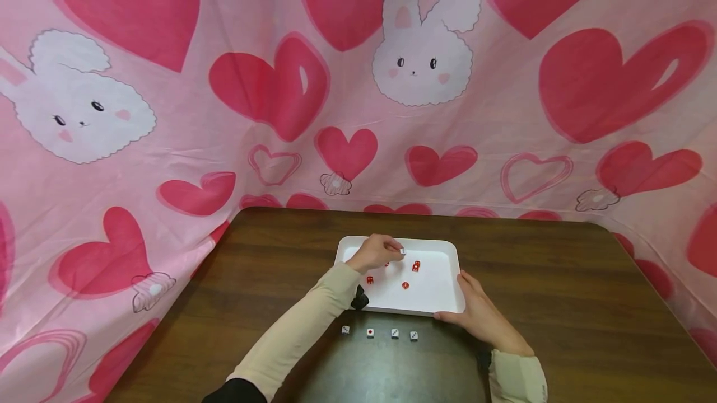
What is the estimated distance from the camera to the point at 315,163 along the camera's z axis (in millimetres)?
648

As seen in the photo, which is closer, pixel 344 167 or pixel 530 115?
pixel 530 115

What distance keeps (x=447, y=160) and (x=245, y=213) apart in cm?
60.0

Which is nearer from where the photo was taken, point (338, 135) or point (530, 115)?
point (530, 115)

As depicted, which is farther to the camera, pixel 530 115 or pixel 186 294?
pixel 186 294

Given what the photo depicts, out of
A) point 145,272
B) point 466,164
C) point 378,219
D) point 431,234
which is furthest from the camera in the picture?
point 378,219

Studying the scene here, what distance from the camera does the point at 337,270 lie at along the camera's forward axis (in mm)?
435

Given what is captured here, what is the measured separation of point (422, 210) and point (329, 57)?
0.462 meters

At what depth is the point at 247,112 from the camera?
510 mm

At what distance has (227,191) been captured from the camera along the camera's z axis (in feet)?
1.997

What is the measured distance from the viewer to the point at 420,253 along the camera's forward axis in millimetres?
607

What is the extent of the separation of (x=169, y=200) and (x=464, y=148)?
0.622m

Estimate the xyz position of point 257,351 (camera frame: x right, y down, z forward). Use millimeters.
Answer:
(-135, 224, 345)

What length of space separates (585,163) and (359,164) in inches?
19.32

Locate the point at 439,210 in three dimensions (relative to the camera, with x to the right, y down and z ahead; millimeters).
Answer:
(214, 30, 698)

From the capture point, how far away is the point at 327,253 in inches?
25.12

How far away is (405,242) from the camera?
62.0 centimetres

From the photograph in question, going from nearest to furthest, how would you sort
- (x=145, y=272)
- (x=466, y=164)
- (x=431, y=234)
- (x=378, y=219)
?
(x=145, y=272)
(x=466, y=164)
(x=431, y=234)
(x=378, y=219)

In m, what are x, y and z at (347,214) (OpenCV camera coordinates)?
(-0.035, 0.047, 0.746)

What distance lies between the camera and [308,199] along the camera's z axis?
744 mm

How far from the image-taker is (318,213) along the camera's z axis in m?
0.777

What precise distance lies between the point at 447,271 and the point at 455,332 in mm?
134

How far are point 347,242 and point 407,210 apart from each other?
212 millimetres
